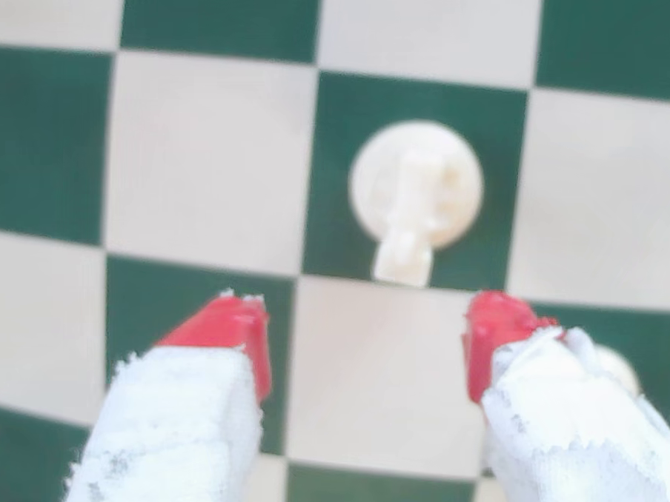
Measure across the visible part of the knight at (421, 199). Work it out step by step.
Actual size ~ 2.3 cm
Edge pixels: (357, 220), (482, 181)
Apparent size = sqrt((482 - 357)**2 + (220 - 181)**2) = 131 px
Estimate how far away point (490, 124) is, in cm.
16.0
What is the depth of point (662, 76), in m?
0.158
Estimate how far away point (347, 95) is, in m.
0.161
